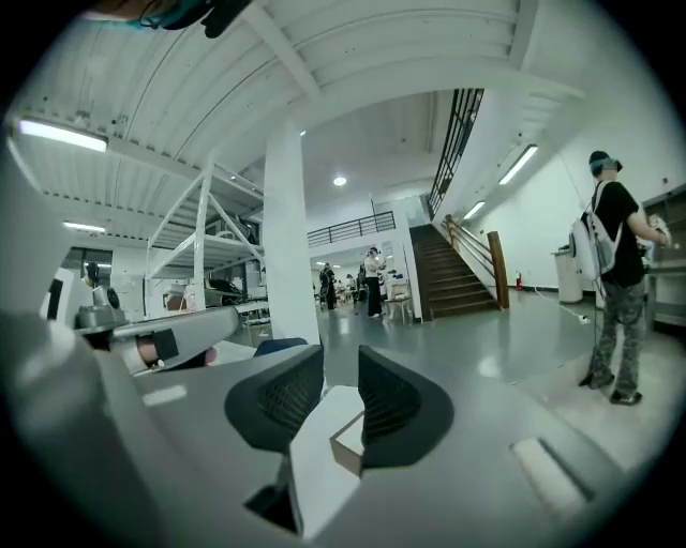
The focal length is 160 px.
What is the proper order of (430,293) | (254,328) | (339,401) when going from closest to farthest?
(339,401) → (254,328) → (430,293)

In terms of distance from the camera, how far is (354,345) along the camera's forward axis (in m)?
2.066

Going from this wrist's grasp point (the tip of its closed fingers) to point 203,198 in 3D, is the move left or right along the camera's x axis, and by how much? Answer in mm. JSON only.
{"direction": "left", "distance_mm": 735}

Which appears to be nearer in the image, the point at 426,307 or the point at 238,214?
the point at 238,214

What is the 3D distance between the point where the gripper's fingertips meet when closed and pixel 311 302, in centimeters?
104.4

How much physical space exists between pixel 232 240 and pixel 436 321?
2.682 metres

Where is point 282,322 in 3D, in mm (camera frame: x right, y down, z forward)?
(-378, 338, 942)

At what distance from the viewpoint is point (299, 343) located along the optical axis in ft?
2.756

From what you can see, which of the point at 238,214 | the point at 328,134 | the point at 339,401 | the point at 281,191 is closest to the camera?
the point at 339,401

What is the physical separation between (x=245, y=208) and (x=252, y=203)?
102 mm

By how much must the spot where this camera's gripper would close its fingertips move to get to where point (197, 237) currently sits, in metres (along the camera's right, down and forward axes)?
(-0.714, -0.208, 0.528)

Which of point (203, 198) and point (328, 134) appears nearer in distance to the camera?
point (203, 198)

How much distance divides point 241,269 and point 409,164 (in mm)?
7466

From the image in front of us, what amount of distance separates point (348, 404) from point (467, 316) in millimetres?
2454

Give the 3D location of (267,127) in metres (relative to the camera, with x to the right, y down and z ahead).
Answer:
(-0.765, -1.420, 1.233)

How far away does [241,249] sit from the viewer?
1038 mm

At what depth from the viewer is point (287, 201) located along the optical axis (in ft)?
3.359

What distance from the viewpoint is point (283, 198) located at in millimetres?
1002

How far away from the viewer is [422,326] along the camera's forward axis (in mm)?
2153

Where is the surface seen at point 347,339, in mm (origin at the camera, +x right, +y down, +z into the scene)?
(67, 1065, 2286)

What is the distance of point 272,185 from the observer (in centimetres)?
103.5

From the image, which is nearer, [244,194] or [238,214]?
[244,194]

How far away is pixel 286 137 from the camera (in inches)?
42.51

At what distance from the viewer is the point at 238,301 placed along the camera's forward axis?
1208mm

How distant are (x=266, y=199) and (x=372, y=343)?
200.7 cm

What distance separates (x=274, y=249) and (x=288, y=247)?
0.307ft

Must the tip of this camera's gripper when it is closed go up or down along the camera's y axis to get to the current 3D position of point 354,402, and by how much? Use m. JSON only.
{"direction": "down", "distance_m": 0.411}
